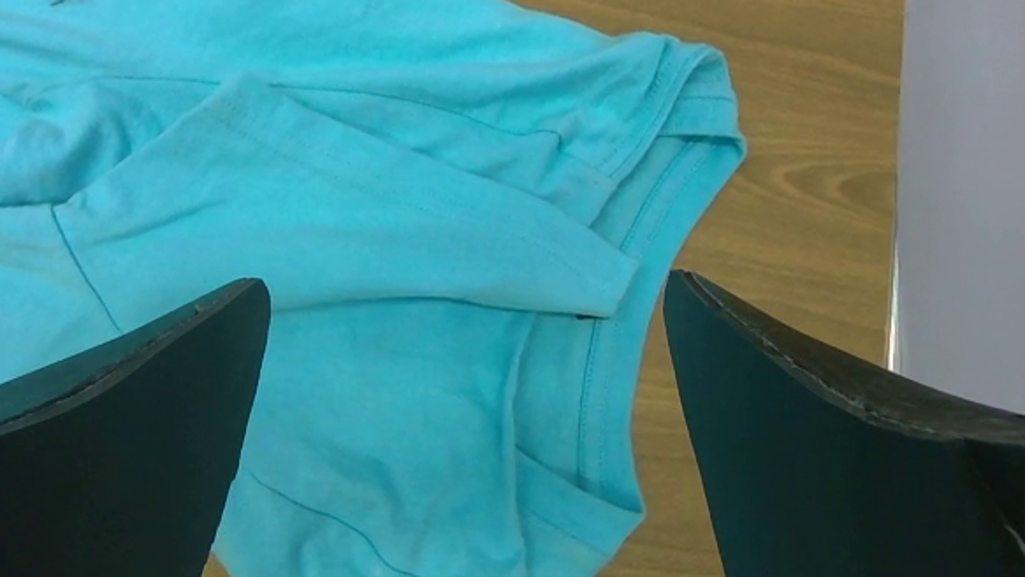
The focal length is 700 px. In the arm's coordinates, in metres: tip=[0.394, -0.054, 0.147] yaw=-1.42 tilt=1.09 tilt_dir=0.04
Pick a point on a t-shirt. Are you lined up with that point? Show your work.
T-shirt: at (187, 94)
Going straight down, the gripper lands at: (414, 316)
Offset right in the image ~ -0.084 m
Offset up in the image ~ 0.080 m
Image right, in the arm's axes = (cos(yaw), sin(yaw)) = (cos(-1.42), sin(-1.42)) = (0.150, -0.989)
Image up, in the arm's axes = (-sin(yaw), cos(yaw)) = (0.989, 0.150)
Move = offset right * image right + offset up * image up = -0.084 * (0.150, -0.989) + 0.080 * (0.989, 0.150) = (0.067, 0.095) m
Target = tip + move = (0.394, -0.054) + (0.067, 0.095) = (0.461, 0.041) m
Distance to move = sqrt(0.067**2 + 0.095**2) = 0.116 m
Lined up (within 0.02 m)? 0.116 >= 0.02, so no
